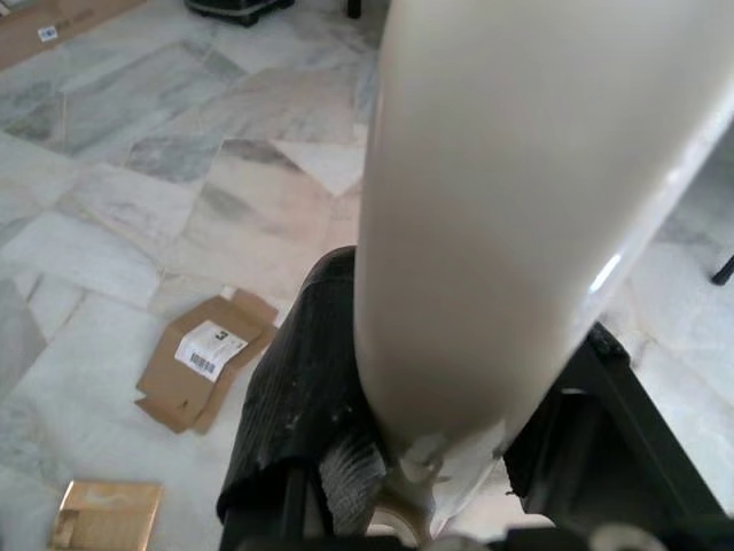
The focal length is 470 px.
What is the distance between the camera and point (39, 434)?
0.76 metres

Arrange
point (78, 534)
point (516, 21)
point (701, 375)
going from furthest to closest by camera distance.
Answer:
point (701, 375) > point (78, 534) > point (516, 21)

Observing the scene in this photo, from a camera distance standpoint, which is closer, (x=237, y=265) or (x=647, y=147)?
(x=647, y=147)

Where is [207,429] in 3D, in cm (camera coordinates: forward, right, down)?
(75.8, -26.1, 25.7)

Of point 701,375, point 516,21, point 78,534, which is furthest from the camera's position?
point 701,375

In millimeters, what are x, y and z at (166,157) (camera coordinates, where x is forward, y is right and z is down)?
(1116, -482, -274)

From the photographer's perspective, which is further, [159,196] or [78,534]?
[159,196]

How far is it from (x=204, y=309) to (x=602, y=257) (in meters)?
0.85

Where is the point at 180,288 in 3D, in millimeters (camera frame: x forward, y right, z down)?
(908, -364, 32)

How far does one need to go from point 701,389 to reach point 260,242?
34.28 inches

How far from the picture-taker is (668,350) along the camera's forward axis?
86.6 cm

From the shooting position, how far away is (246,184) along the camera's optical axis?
107.3 centimetres

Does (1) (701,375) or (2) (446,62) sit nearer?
(2) (446,62)

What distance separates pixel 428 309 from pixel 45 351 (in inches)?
38.09

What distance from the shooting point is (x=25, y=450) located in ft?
2.45

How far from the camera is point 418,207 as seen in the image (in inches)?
2.88

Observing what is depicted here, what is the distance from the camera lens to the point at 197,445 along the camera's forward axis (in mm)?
747

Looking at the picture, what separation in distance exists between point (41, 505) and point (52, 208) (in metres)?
0.62

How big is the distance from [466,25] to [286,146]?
1.15m

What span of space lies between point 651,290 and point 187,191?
39.94 inches

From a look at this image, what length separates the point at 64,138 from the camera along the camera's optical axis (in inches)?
45.17

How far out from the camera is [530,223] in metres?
0.07

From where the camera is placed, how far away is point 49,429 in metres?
0.76
